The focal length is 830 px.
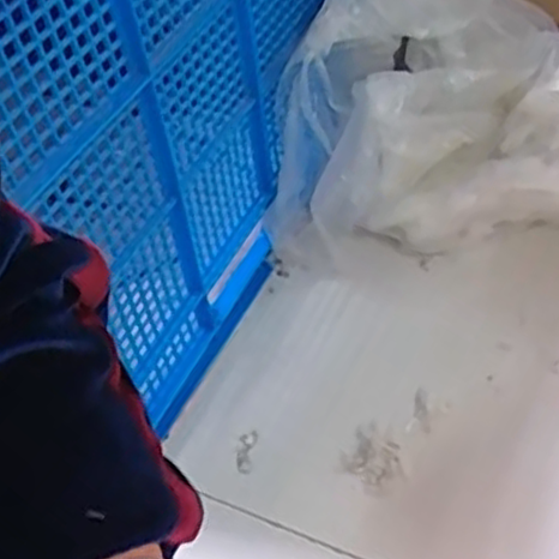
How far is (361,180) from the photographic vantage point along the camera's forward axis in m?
0.95

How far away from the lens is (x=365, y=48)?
92.8 cm

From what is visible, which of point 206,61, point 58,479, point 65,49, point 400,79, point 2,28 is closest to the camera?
point 58,479

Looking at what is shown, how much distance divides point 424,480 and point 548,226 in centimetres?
36.6

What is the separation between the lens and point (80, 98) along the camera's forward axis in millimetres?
665

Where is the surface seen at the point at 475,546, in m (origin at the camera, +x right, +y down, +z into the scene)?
(0.192, 0.260, 0.805)

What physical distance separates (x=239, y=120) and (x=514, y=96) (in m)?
0.33

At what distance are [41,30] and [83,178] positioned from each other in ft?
0.44

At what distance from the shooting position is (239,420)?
92.4 cm

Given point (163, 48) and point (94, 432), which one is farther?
point (163, 48)

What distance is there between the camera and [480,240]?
41.04 inches

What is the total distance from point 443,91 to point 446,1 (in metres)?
0.12

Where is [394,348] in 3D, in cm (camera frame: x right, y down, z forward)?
(13.4, 8.0, 96.6)

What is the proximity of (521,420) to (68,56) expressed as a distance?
60.1cm

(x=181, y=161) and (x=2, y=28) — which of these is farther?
(x=181, y=161)

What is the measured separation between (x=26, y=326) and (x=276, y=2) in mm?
676

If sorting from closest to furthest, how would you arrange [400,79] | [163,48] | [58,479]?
[58,479]
[163,48]
[400,79]

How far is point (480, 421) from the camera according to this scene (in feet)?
2.98

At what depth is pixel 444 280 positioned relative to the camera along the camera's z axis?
1.03 meters

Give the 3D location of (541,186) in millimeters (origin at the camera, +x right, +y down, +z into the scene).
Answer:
(315, -112, 983)

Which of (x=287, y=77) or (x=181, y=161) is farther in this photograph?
(x=287, y=77)

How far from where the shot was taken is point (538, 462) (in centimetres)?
87.7

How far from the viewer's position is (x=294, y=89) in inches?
37.71
